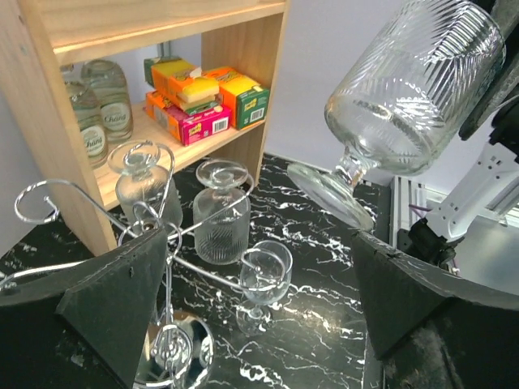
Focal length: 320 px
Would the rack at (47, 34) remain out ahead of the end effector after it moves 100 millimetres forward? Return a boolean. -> true
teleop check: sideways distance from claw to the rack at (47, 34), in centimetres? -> 19.4 left
